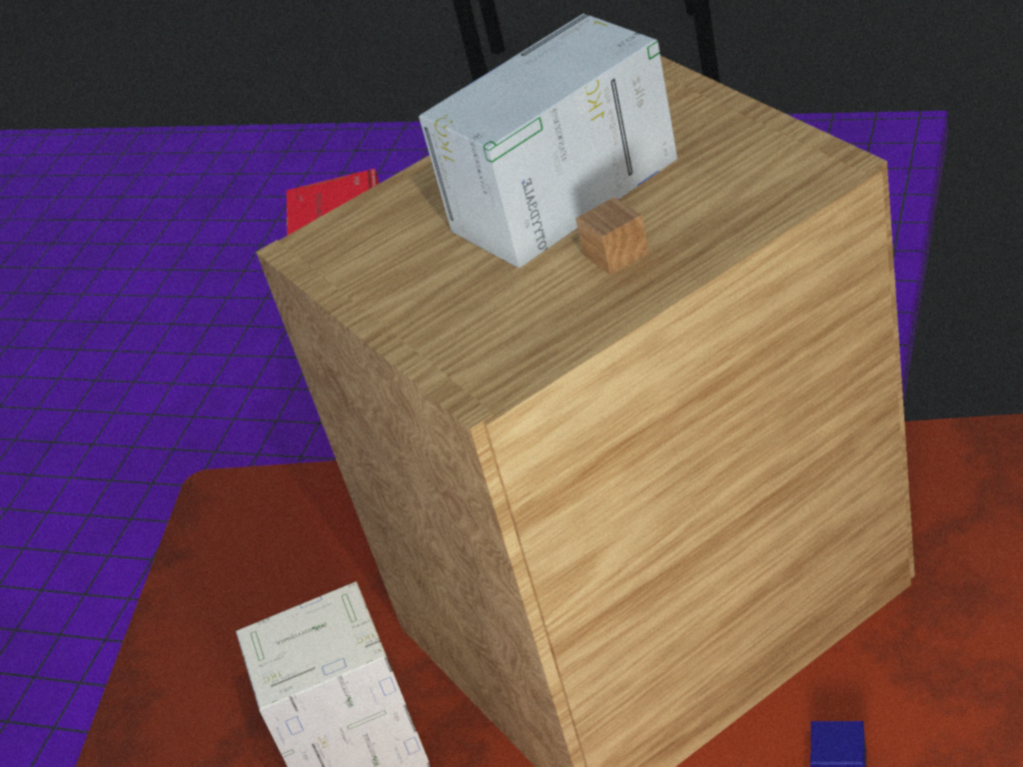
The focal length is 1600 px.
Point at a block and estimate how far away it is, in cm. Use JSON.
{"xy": [837, 744], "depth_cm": 93.7}
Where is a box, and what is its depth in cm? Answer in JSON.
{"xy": [550, 137], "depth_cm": 82.0}
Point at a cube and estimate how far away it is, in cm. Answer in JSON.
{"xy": [612, 236], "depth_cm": 81.1}
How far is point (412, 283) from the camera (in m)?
0.855
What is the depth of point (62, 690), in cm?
114.4
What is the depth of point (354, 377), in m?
0.876
